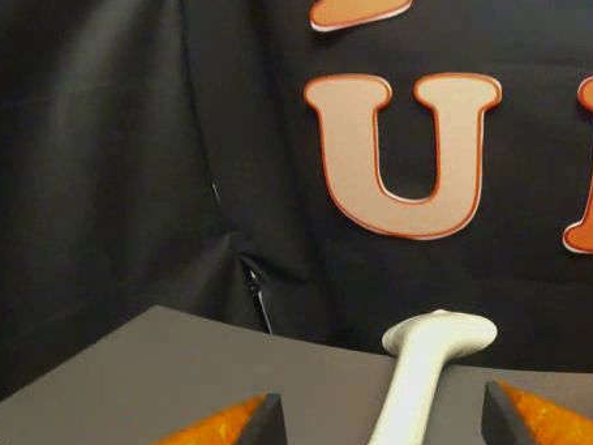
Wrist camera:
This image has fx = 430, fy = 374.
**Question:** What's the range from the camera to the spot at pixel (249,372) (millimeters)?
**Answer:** Somewhere near 403 mm.

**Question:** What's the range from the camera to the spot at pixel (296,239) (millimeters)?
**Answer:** Somewhere near 903 mm.

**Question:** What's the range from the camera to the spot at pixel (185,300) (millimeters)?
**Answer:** Somewhere near 885 mm.

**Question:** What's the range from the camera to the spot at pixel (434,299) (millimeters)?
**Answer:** Somewhere near 770 mm.

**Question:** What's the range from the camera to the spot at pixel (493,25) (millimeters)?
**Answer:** Somewhere near 556 mm.

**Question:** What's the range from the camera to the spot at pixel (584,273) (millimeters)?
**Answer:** Somewhere near 592 mm.

